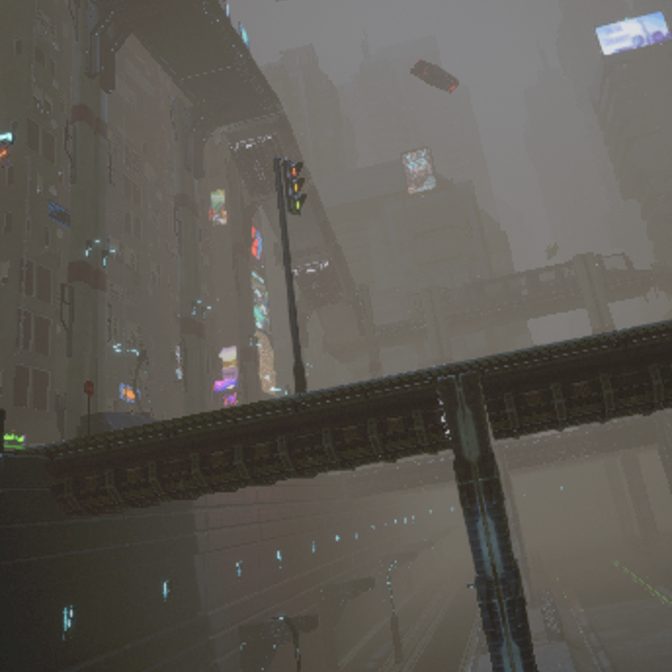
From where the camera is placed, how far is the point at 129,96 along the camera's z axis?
53.9 m

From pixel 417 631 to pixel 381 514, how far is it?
16.5 metres

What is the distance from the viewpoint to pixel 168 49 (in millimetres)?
39850

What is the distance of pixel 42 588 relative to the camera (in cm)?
1994

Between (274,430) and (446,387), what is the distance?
16.9ft

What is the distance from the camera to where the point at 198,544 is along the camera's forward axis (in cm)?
2848

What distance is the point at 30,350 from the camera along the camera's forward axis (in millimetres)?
35497

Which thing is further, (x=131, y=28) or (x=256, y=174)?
(x=256, y=174)

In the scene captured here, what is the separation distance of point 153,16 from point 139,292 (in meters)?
20.9

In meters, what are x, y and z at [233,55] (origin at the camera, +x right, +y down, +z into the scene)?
(-6.64, -18.76, 40.96)

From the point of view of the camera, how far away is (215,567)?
1184 inches

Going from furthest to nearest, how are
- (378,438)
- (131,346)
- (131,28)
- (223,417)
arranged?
(131,346)
(131,28)
(223,417)
(378,438)

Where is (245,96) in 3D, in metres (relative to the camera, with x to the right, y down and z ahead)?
(-6.40, -17.56, 45.00)

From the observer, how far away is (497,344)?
253 ft

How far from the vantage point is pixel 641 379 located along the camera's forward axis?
53.7 feet

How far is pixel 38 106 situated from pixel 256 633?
3173cm

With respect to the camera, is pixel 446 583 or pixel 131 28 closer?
pixel 131 28

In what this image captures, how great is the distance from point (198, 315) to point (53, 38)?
67.3 ft

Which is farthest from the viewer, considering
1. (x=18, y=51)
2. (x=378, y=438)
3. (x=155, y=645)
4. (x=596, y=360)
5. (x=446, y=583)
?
(x=446, y=583)

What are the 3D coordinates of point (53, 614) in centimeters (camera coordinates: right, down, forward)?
(-802, 793, 2023)

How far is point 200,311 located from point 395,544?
37.5 metres

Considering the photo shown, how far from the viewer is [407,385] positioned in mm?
17983

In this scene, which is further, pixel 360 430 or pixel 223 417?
pixel 223 417
